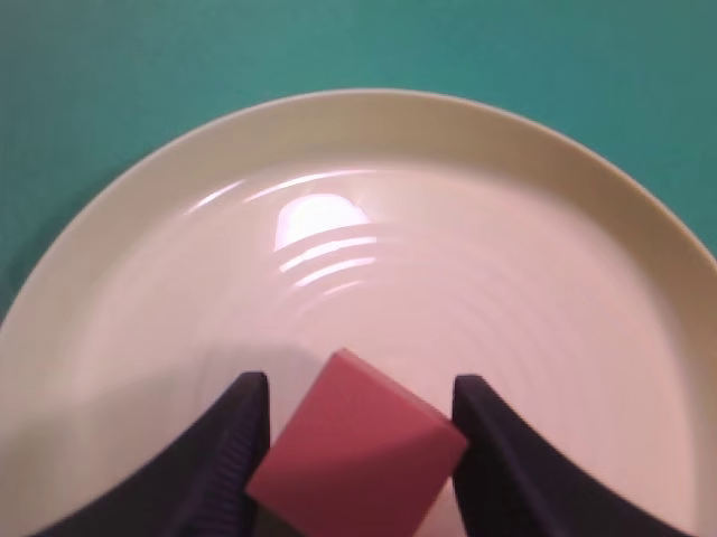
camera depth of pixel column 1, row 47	23.2 cm.
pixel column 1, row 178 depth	19.8 cm.
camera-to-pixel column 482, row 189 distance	19.1 cm.
